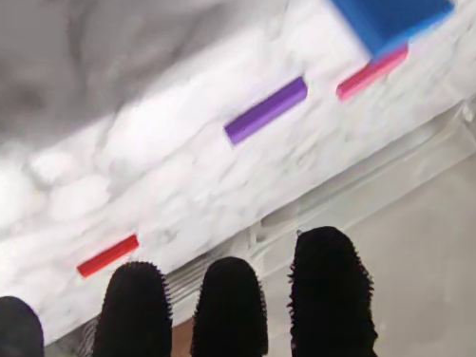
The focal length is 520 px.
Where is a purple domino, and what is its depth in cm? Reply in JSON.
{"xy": [260, 115], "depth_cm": 24.0}
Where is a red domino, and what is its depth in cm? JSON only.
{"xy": [362, 79], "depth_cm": 29.4}
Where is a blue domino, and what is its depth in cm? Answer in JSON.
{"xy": [391, 1], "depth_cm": 10.2}
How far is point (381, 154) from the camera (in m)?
0.806
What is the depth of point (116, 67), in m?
0.139
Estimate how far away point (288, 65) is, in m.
0.218
